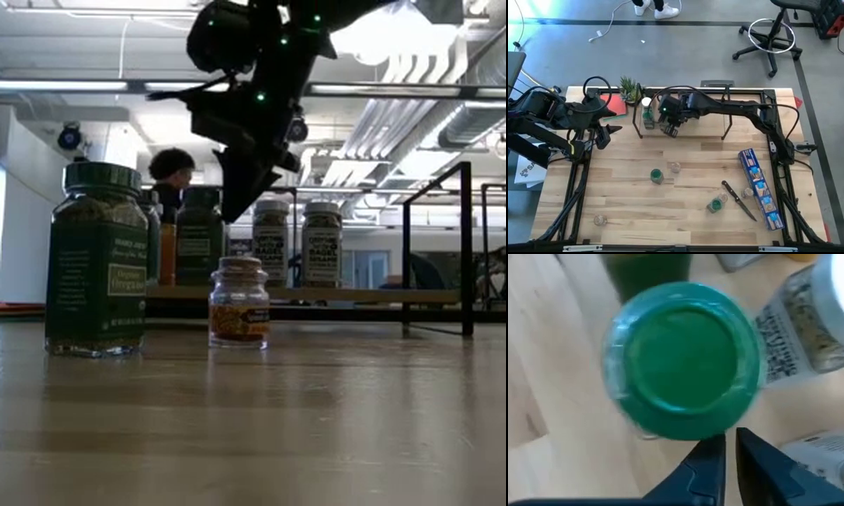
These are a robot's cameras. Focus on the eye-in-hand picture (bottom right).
How far off is the green-capped jar @ (681, 362) from whoever took this picture? Answer in m. Reply in plain English.
0.077 meters or so.
How far off is the spot at (725, 335) from whoever took this picture? Answer in m. Reply in plain English.
0.077 meters or so.
How far off is the spot at (838, 403) from whoever took this picture? Answer in m. Reply in plain English.
0.184 meters or so.
How far off is the spot at (782, 264) from whoever took this picture? Answer in m. Reply in plain English.
0.196 meters or so.
How far off is the spot at (797, 306) from whoever took this picture? Answer in m. Reply in plain English.
0.105 meters or so.
How far off is the spot at (635, 409) from whoever took this picture? Answer in m. Reply in plain English.
0.079 meters or so.
how far away is the spot at (583, 505) from the camera in this shot
Answer in m. Reply in plain English.
It's roughly 0.035 meters from the lens.
Find the distance between the spot at (782, 264) and the green-capped jar @ (681, 362). Answer in m. Reply in plain English.
0.159 meters or so.
